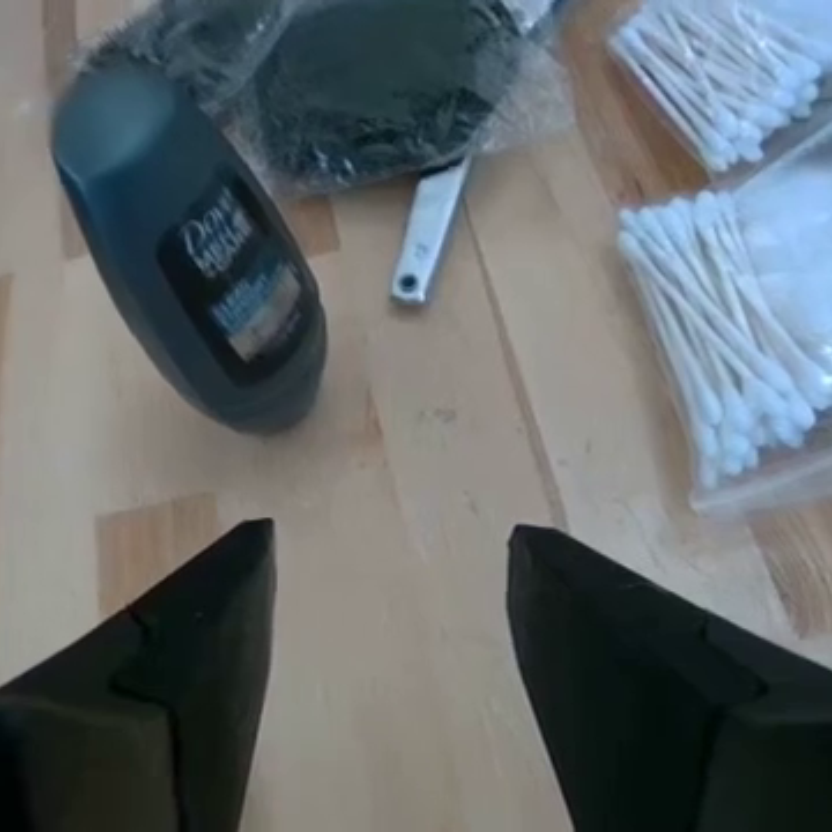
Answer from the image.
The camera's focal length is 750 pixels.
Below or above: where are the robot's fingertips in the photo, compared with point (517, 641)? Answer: above
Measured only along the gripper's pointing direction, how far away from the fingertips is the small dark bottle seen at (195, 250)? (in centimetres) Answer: 6.0 centimetres
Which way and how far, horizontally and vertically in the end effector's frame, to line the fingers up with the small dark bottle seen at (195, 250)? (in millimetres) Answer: 37 millimetres left and 34 millimetres up
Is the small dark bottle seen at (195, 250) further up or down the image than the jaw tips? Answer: up
